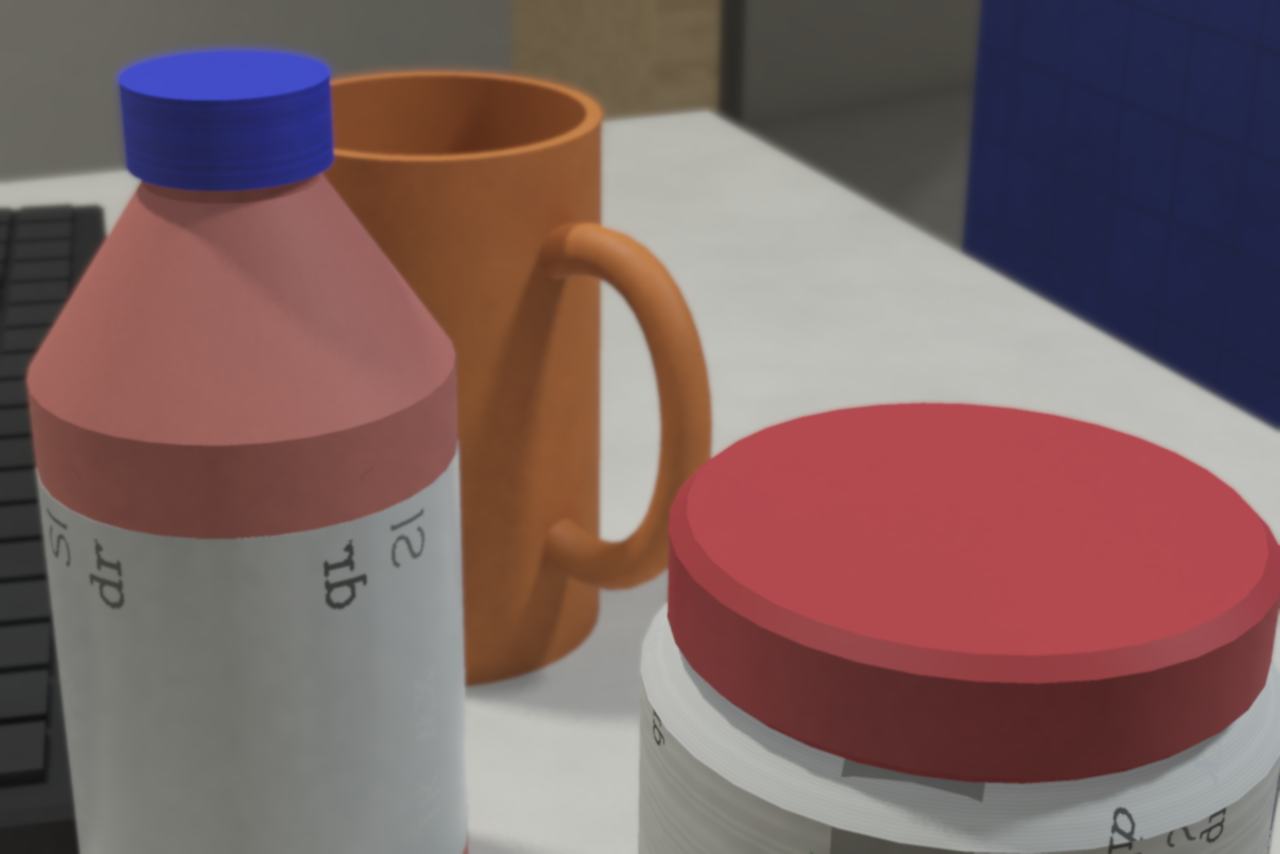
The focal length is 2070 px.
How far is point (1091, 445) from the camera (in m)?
0.25
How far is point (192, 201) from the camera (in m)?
0.29
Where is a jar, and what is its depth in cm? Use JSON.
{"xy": [960, 645], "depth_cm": 20.7}
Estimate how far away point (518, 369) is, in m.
0.40
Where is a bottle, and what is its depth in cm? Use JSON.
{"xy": [251, 495], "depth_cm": 29.1}
